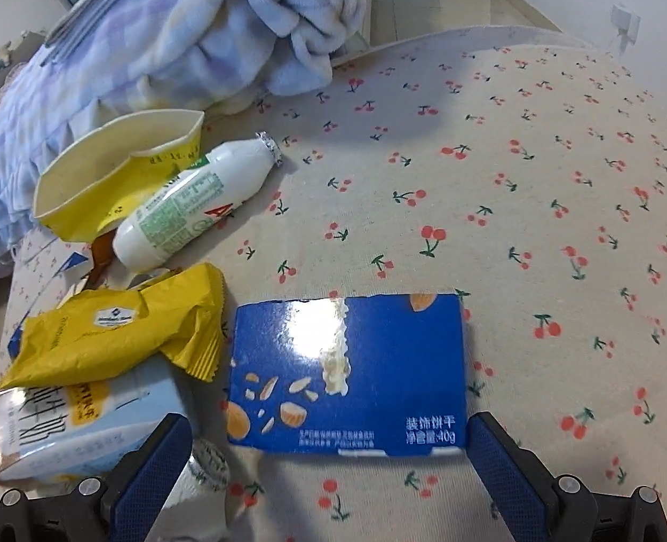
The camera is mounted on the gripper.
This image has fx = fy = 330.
**Compute the depth of the bottle seen at (x=192, y=203) in camera coordinates.
(A) 173 millimetres (B) 259 millimetres (C) 389 millimetres (D) 584 millimetres**
(A)

**Which of the two, point (x=173, y=291) or the yellow wrapper seen at (x=120, y=329), is further from the camera?
(A) the yellow wrapper seen at (x=120, y=329) (B) point (x=173, y=291)**
(B)

**Check whether the flat blue biscuit box seen at (x=349, y=371) lies at a greater depth than point (x=546, y=237).
(A) Yes (B) No**
(B)

**Nearer to camera: point (x=503, y=305), or point (x=401, y=429)?
(A) point (x=503, y=305) (B) point (x=401, y=429)**
(B)

**What distance separates the carton seen at (x=82, y=427) from the camera?
(A) 196 millimetres (B) 397 millimetres (C) 97 millimetres**
(C)

**Using depth, how far is the bottle seen at (x=192, y=203) from point (x=401, y=429)?
(A) 107 millimetres (B) 156 millimetres (C) 229 millimetres (D) 73 millimetres**
(B)

**Give the depth of point (x=524, y=442) relative to the camera.
(A) 104 millimetres (B) 24 millimetres (C) 12 millimetres (D) 50 millimetres**
(A)

